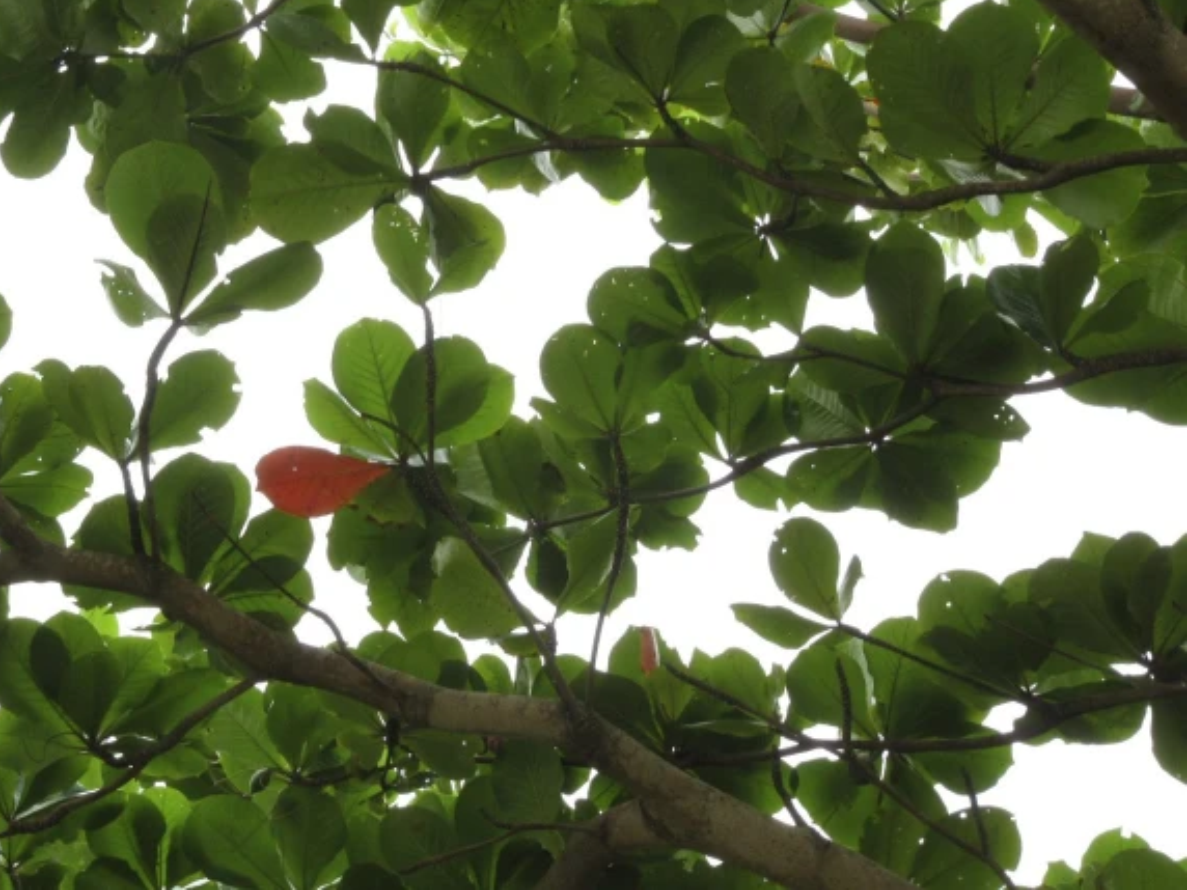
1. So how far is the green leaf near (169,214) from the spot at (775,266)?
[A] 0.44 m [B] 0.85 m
B
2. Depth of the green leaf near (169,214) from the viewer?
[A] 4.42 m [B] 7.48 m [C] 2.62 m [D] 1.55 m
C
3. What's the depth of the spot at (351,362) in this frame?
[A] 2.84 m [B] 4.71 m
A
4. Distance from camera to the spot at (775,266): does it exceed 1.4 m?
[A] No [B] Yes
B
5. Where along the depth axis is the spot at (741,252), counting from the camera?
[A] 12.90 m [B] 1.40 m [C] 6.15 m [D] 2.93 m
D
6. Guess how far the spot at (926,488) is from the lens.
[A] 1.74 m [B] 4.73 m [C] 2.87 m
C
